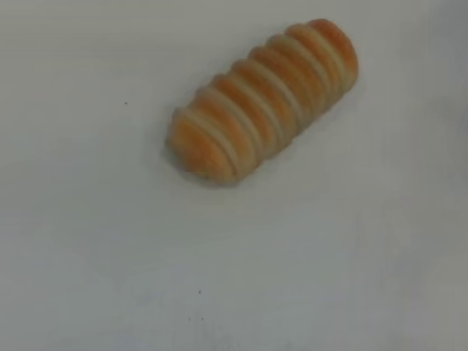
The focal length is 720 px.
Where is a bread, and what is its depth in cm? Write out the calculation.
Pixel: (254, 107)
Opposite edges: (183, 163), (347, 37)
Span in the image = sqrt((347 - 183)^2 + (163 - 37)^2) = 207 px
Real span ≈ 14.2 cm
Distance from the camera = focal length * real span / span in the image = 720 * 14.2 / 207 = 49.4 cm
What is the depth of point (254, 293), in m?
0.461
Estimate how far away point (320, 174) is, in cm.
49.4
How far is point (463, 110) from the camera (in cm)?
52.7
